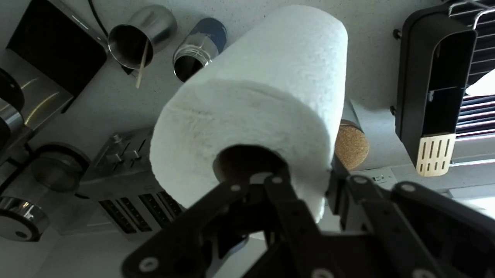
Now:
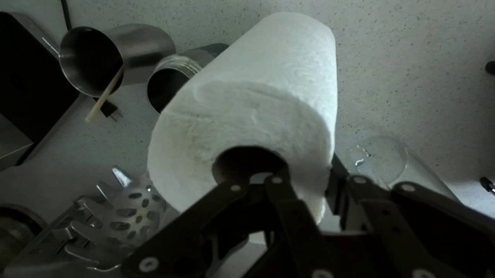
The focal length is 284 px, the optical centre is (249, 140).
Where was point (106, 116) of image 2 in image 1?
[128, 73]
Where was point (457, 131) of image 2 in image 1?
[375, 76]
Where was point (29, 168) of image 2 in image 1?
[68, 114]
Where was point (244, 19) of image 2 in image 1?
[226, 0]
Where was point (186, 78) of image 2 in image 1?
[196, 58]
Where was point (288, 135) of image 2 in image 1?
moved
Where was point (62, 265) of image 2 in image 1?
[119, 176]
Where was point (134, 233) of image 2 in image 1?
hidden
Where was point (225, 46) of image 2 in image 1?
[214, 22]
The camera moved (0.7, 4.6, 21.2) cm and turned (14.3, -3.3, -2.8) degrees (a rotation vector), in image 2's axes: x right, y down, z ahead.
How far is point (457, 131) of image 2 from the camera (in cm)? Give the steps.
Same point in image 1: (375, 76)
Lens distortion: small
With the camera's turn undone = (375, 76) rotated by (-14.3, 3.3, 2.8) degrees = (393, 154)
Parallax in x = 393 - 457 = -64 px
Pixels from centre = 393 - 249 = 144 px
Depth = (focal length * move right - pixels from centre * move ahead) / parallax = (284 * 0.7 - 144 * 21.2) / (-64) = (198.8 - 3052.8) / (-64) = -2854 / (-64) = 44.6 cm
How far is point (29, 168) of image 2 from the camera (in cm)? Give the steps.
Same point in image 1: (68, 114)
Lens distortion: small
With the camera's turn undone = (68, 114) rotated by (-14.3, 3.3, 2.8) degrees = (89, 177)
Parallax in x = 89 - 29 = 60 px
Pixels from centre = 89 - 249 = -160 px
Depth = (focal length * move right - pixels from centre * move ahead) / parallax = (284 * 0.7 - (-160) * 21.2) / 60 = (198.8 - (-3392)) / 60 = 3590.8 / 60 = 59.8 cm
